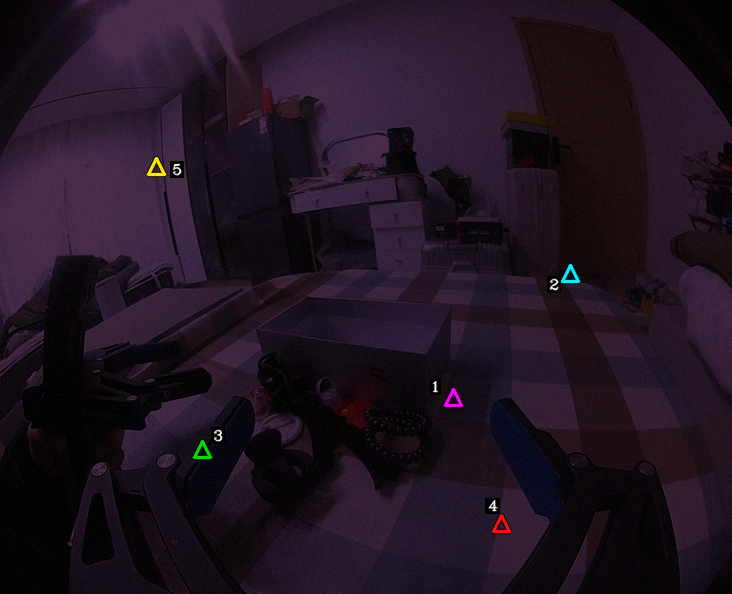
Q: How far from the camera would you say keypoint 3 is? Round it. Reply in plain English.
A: About 7 cm from the camera.
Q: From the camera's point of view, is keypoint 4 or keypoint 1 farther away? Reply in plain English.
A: The farther one is keypoint 1.
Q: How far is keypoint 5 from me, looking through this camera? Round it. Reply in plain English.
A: Roughly 227 cm.
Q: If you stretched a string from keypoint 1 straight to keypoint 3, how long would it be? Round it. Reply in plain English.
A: approx 22 cm
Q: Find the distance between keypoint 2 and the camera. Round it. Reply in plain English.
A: About 176 cm.
